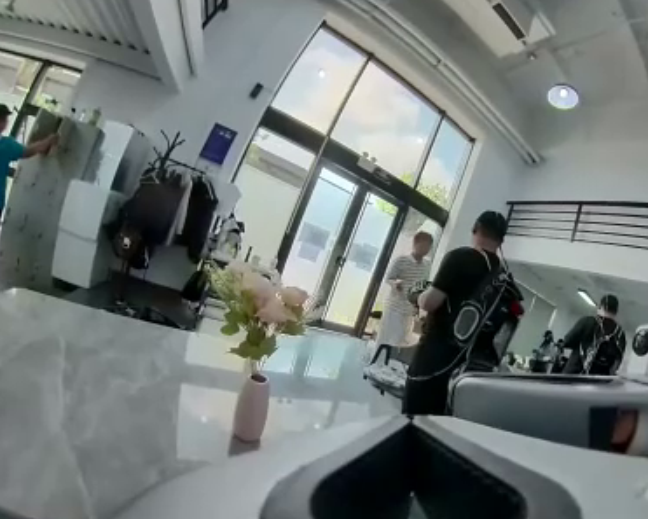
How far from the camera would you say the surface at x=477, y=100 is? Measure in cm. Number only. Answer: 373
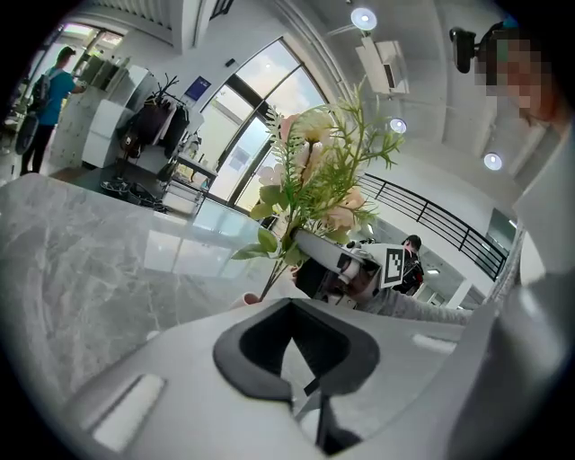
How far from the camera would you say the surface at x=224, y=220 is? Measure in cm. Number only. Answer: 259
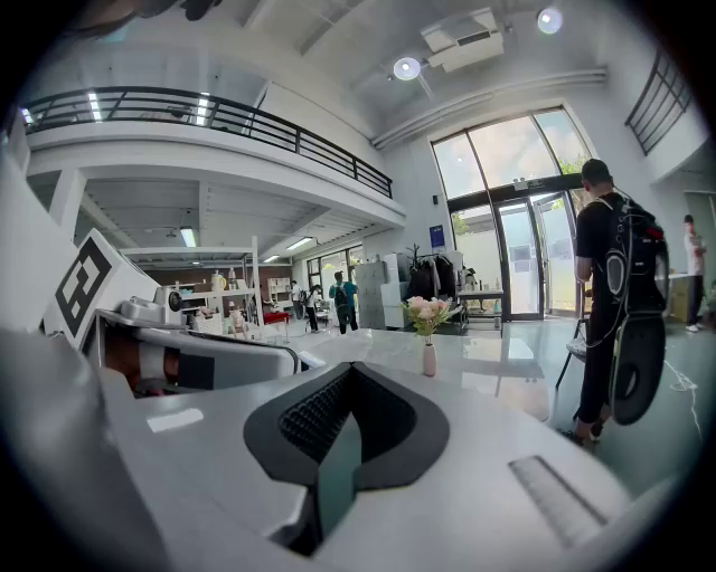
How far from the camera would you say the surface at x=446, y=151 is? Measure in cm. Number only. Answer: 319
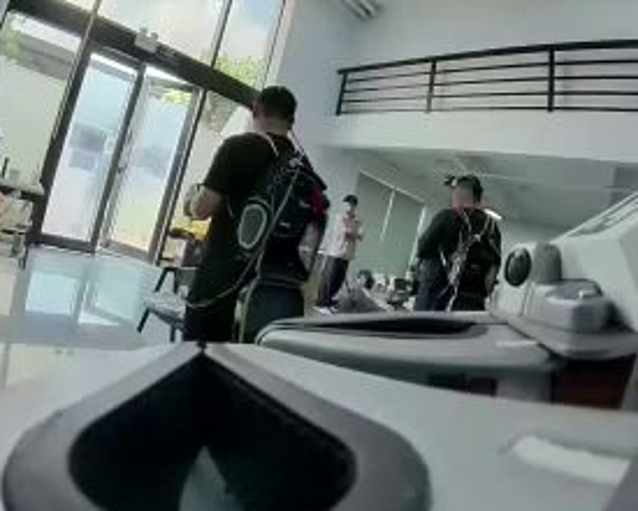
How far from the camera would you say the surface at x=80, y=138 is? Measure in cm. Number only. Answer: 301
